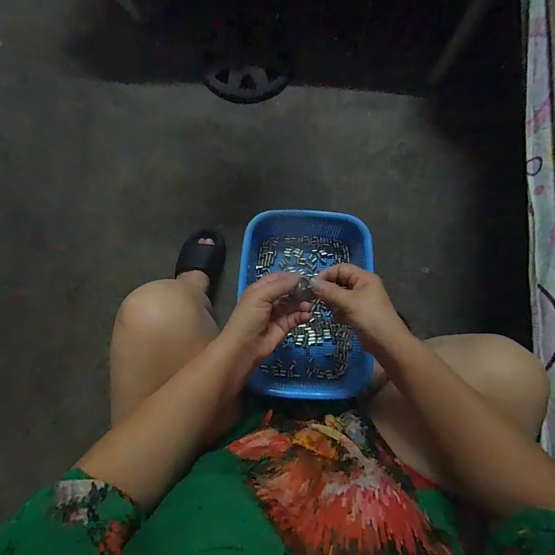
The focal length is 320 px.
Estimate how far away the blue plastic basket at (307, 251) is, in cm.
52.6
